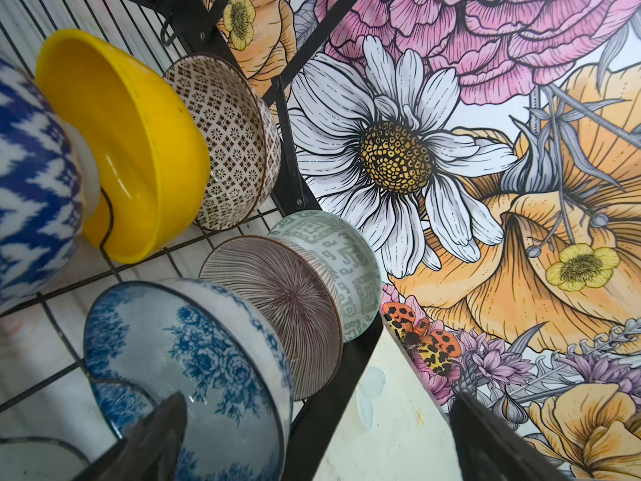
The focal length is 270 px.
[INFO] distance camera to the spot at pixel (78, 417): 14.4 cm.
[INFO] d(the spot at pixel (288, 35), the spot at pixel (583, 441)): 69.0 cm.
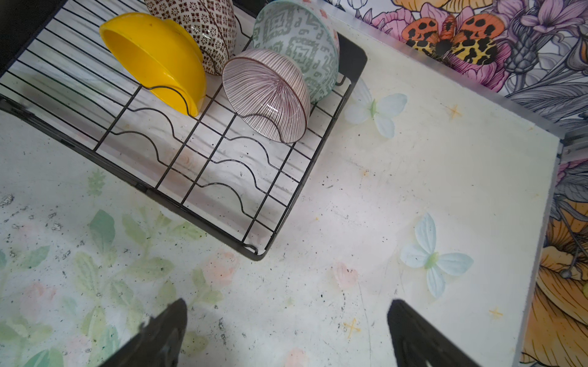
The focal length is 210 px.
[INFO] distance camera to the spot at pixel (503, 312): 31.6 cm.
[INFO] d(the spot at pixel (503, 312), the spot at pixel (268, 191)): 40.1 cm.
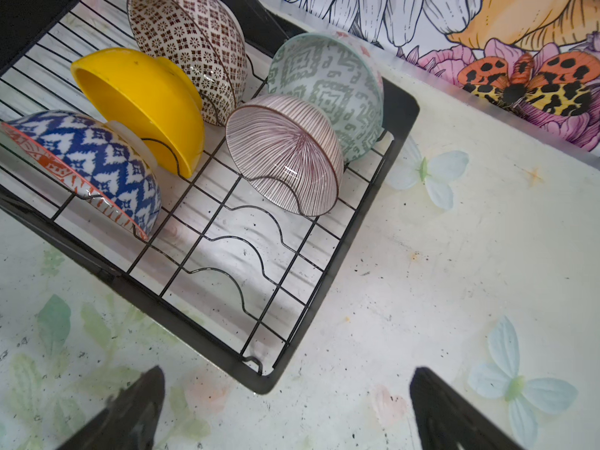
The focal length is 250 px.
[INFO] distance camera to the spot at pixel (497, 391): 26.4 cm.
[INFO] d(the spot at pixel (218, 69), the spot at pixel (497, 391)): 39.8 cm.
